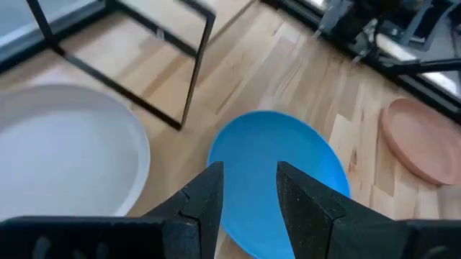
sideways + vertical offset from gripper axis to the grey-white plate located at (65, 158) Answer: Left 19.0 cm, down 5.7 cm
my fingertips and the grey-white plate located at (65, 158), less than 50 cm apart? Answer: Yes
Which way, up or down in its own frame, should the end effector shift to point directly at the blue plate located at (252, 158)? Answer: Down
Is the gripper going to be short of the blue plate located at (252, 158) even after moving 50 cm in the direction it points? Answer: No
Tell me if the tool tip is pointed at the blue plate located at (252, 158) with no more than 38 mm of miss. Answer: No
